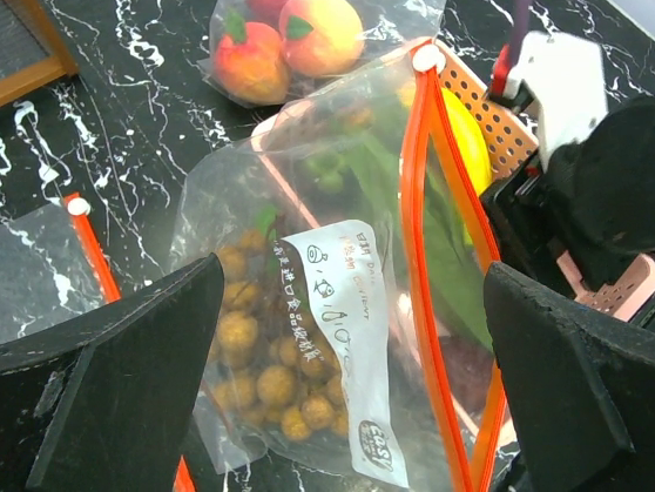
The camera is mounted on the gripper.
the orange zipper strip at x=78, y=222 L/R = left
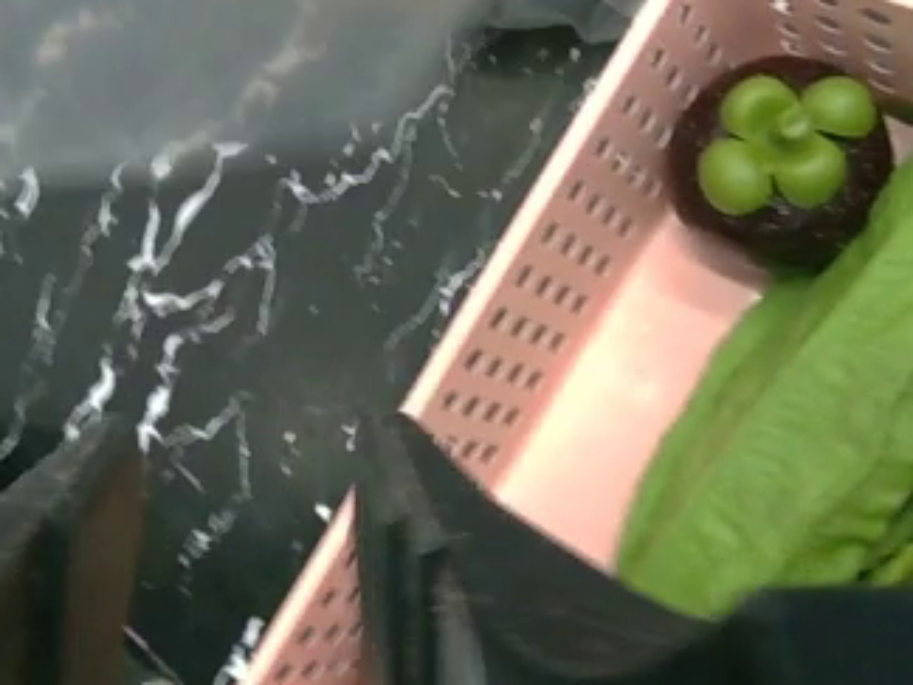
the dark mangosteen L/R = right
